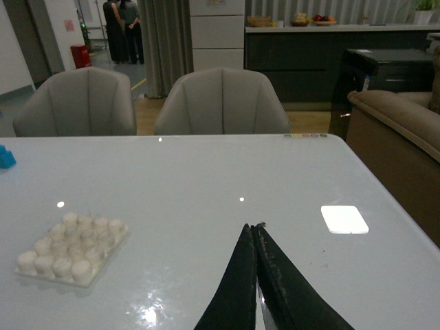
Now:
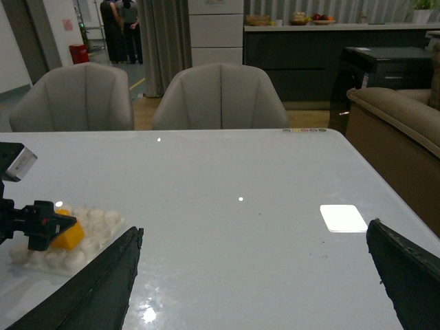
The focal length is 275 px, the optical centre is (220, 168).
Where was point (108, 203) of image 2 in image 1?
[112, 211]
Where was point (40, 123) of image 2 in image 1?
[43, 127]
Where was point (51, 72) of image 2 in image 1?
[54, 77]
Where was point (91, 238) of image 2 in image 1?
[96, 247]
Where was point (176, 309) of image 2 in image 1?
[180, 319]
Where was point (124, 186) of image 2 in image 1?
[128, 193]
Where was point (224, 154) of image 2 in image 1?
[226, 160]
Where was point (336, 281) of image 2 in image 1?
[336, 291]
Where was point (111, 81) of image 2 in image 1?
[114, 85]
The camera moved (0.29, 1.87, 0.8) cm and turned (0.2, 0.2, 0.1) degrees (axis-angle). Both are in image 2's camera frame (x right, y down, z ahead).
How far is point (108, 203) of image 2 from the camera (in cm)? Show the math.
Match in image 1: (112, 211)
Lens distortion: small
Corrected for the turn = (112, 211) rotated by (-0.2, -0.2, -0.1) degrees = (111, 212)
Parallax in y = 212 - 203 = 9 px, too small to triangulate
Depth by eye ≈ 56.1 cm
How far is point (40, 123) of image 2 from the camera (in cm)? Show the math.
Match in image 1: (43, 127)
Lens distortion: small
Corrected for the turn = (43, 127) rotated by (-0.2, -0.2, -0.1) degrees = (42, 128)
Parallax in y = 128 - 123 = 5 px, too small to triangulate
Depth by eye ≈ 105.4 cm
